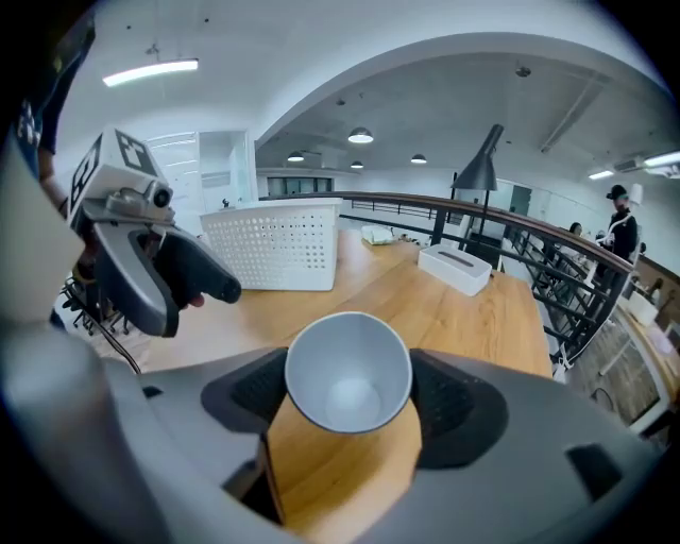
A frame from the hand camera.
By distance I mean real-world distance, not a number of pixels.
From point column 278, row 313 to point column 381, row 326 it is 291 mm.
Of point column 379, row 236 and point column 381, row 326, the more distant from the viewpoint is point column 379, row 236.
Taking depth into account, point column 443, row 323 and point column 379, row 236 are 501 mm apart.
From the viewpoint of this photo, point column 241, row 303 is 352 mm away.
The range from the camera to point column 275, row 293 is 389 mm.
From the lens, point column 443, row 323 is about 297 mm away.
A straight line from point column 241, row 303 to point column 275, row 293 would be 89 mm long.
